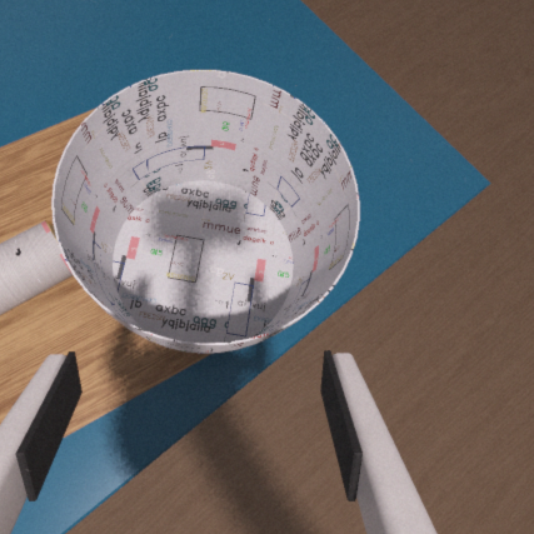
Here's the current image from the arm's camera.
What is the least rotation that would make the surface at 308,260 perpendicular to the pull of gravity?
79°
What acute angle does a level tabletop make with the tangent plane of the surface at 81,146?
86°
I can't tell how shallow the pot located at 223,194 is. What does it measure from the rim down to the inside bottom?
5.2 inches
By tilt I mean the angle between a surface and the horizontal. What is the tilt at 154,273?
0°
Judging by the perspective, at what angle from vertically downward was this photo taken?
22°
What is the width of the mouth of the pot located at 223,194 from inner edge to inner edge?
8.2 inches
